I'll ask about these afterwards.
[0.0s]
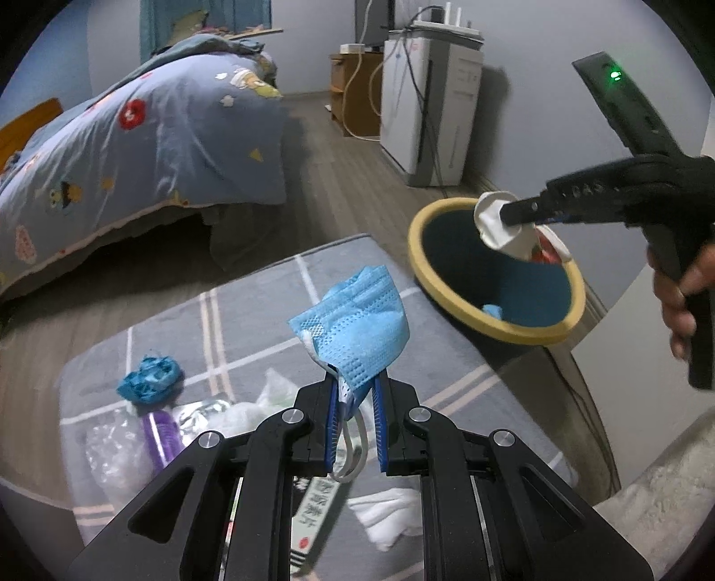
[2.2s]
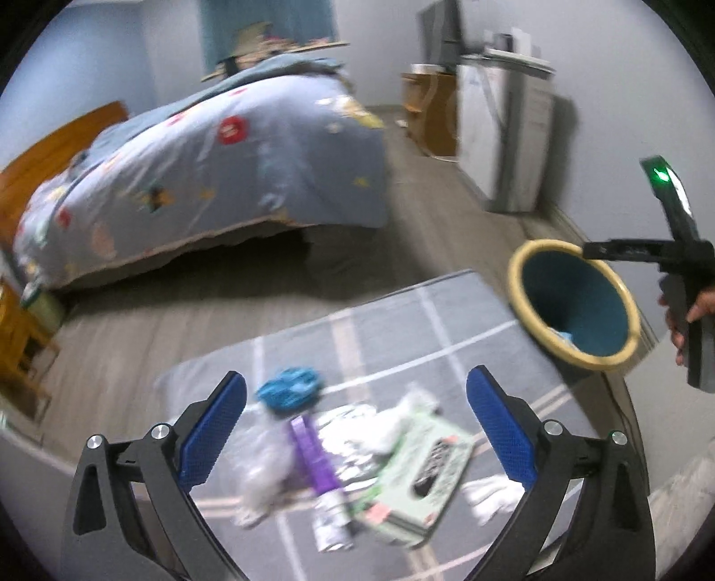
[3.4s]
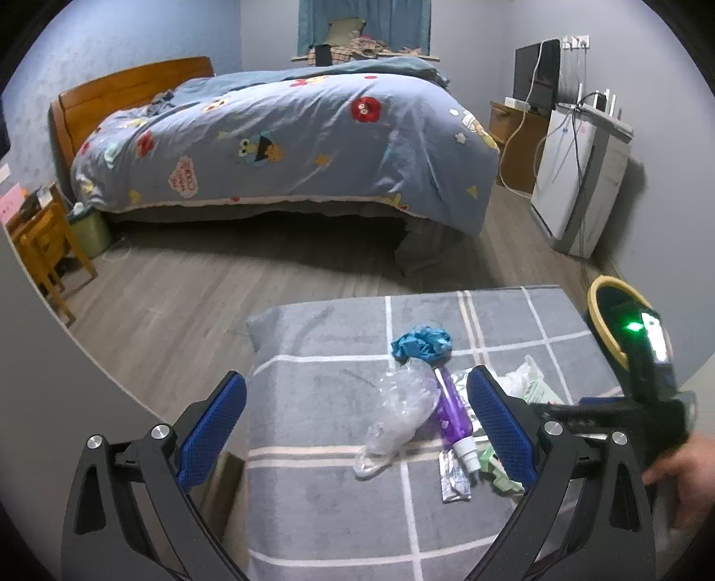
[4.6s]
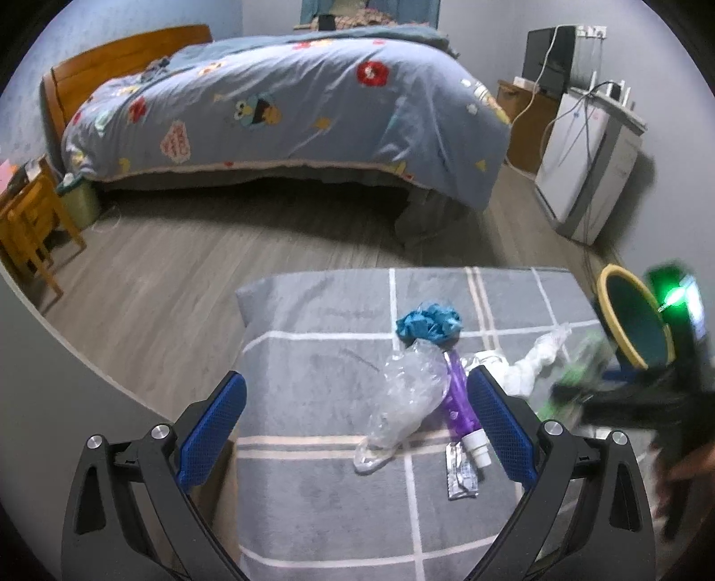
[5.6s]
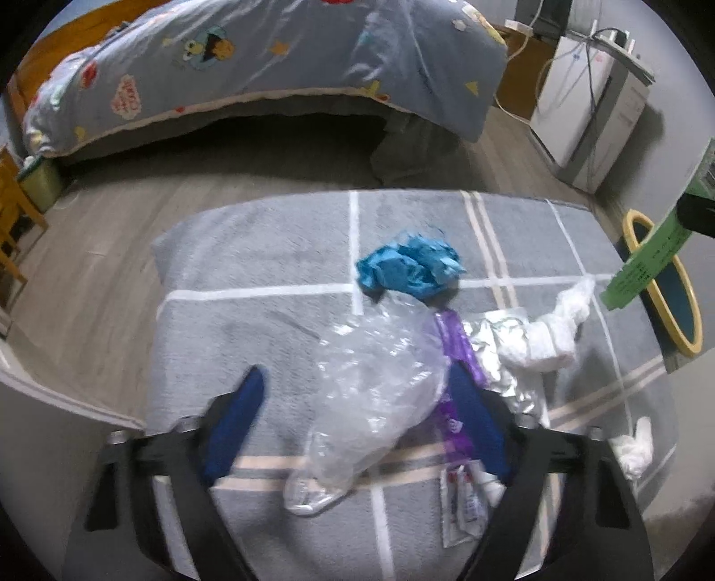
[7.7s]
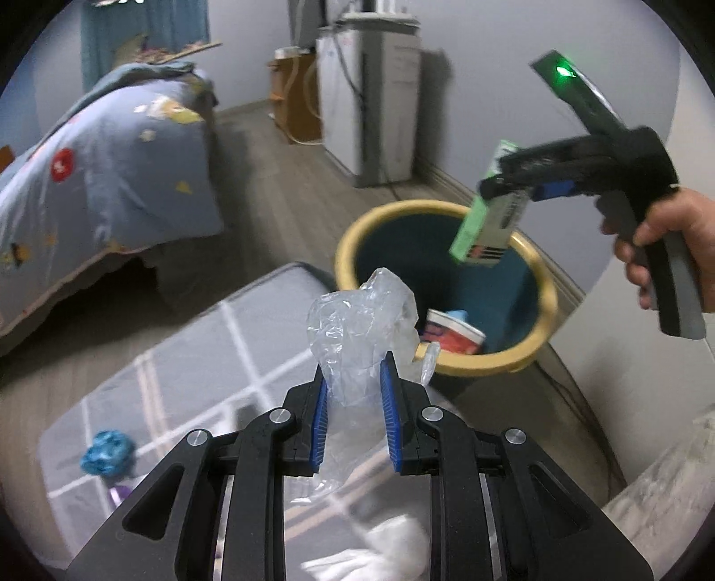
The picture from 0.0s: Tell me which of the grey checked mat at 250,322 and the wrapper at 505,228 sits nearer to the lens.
The wrapper.
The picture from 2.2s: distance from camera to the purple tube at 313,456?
Roughly 240 mm.
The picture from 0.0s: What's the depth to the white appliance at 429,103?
Roughly 711 mm.
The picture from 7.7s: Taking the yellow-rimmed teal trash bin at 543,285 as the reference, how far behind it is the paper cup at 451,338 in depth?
Roughly 148 mm.
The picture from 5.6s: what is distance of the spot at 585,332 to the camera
Roughly 189 mm.
